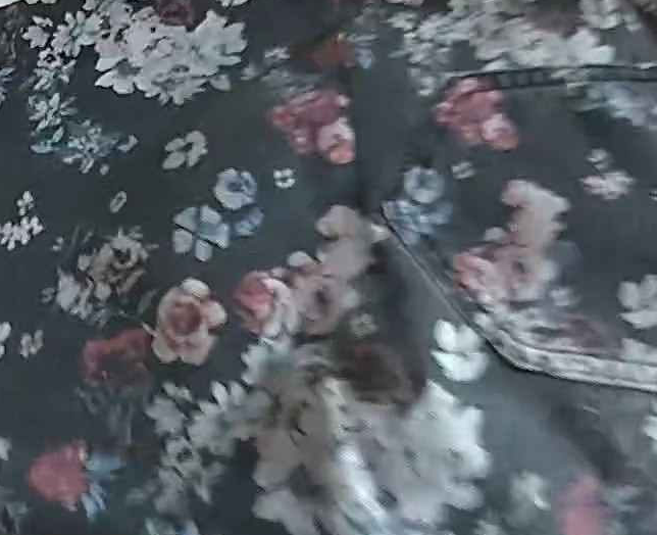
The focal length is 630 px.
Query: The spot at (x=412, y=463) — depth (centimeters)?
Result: 14.7 centimeters
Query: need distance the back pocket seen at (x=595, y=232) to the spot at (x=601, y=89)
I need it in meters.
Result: 0.063 meters
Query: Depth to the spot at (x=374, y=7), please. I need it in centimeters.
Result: 23.4 centimeters
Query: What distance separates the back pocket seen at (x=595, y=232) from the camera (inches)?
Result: 7.6 inches
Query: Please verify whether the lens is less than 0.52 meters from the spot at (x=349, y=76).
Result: yes
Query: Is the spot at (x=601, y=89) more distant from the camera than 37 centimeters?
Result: no
